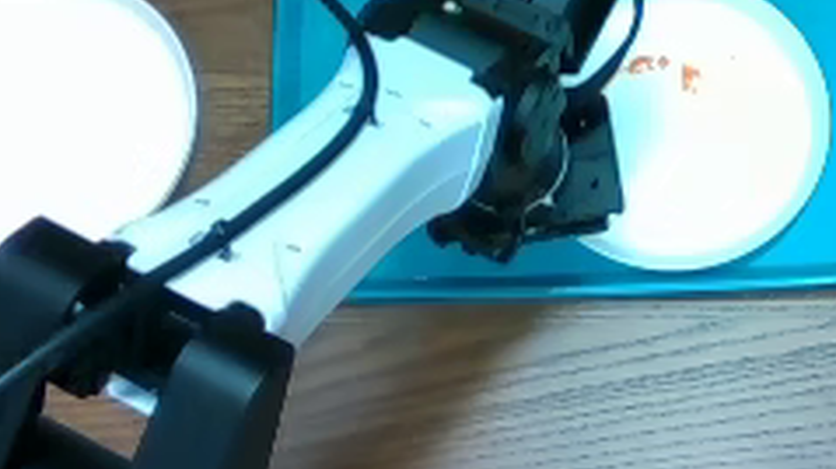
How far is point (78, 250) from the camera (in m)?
0.47
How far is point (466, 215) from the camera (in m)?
0.81
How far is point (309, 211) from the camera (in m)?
0.52
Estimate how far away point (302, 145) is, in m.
0.55
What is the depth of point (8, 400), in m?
0.46
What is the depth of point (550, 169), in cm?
76.4
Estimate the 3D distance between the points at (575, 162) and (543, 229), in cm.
3.7
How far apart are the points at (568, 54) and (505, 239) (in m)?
0.13
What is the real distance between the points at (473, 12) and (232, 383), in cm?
23.6
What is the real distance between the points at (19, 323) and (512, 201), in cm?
33.1
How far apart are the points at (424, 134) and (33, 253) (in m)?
0.15
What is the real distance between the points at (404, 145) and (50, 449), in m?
0.16
